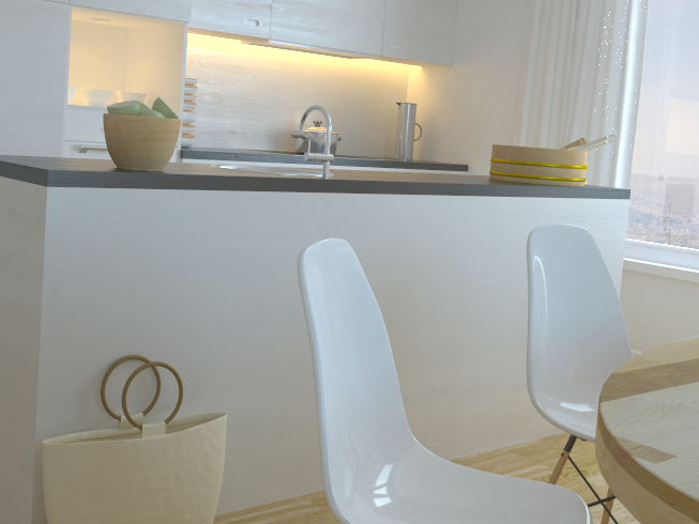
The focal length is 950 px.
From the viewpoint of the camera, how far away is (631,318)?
195 inches

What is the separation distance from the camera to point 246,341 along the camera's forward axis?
265 centimetres

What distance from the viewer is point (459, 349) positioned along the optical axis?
324 cm

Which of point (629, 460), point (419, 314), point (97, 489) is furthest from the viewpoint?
point (419, 314)

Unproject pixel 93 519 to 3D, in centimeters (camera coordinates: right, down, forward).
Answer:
(-61, 61, 226)

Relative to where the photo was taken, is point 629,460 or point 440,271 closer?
point 629,460

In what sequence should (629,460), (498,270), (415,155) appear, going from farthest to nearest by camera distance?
1. (415,155)
2. (498,270)
3. (629,460)

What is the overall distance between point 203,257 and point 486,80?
139 inches

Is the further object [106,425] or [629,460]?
[106,425]

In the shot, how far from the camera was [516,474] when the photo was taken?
3.20 metres

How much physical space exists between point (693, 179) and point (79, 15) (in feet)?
10.2

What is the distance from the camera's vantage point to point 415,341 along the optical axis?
10.1 ft

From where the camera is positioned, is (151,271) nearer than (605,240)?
Yes

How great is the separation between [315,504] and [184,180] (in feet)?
3.43

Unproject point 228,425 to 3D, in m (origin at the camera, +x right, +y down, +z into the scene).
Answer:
(-0.34, 0.45, 2.65)

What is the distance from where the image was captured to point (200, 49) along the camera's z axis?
16.8ft

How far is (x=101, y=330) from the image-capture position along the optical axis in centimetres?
235

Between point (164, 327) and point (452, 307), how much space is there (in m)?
1.09

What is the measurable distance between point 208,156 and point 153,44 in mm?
631

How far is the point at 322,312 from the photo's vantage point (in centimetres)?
161

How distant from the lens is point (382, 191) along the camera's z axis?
2.89 meters

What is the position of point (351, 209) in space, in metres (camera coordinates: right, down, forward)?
(0.01, -0.16, 2.82)

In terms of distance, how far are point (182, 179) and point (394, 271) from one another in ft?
2.71
